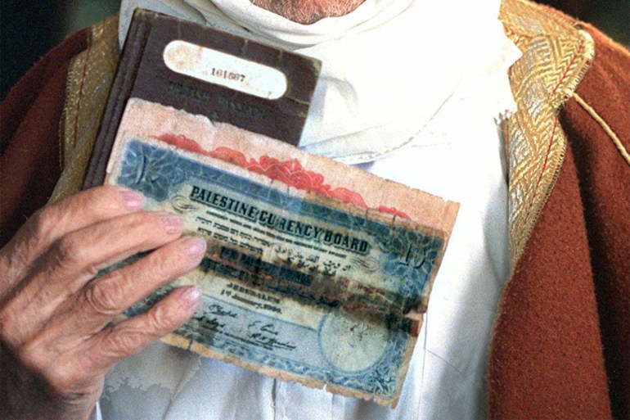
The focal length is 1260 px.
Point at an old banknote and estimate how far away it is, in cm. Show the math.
Location: (290, 251)
Endpoints: (120, 126), (412, 345)
Span in pixels = sqrt((412 - 120)^2 + (345 - 126)^2) = 365 px
Physical span: about 20.2 cm
Depth = focal length * physical span / span in pixels = 1260 * 20.2 / 365 = 69.7 cm
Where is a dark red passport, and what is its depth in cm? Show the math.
Location: (197, 91)
Endpoints: (112, 86), (315, 83)
Span in pixels = sqrt((315 - 112)^2 + (86 - 83)^2) = 203 px
Physical span: about 11.2 cm
Depth = focal length * physical span / span in pixels = 1260 * 11.2 / 203 = 69.5 cm
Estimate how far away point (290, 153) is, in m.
0.695
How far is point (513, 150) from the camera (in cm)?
79.3
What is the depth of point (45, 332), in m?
0.692
